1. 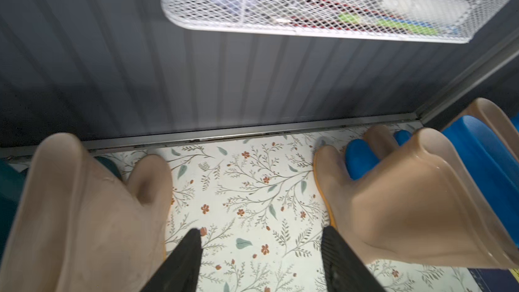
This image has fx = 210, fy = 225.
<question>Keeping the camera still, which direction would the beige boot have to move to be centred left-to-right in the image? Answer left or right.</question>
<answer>left</answer>
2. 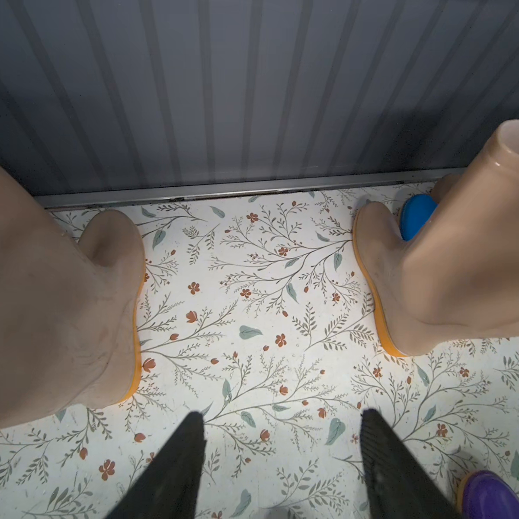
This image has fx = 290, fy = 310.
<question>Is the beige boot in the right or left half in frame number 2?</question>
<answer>right</answer>
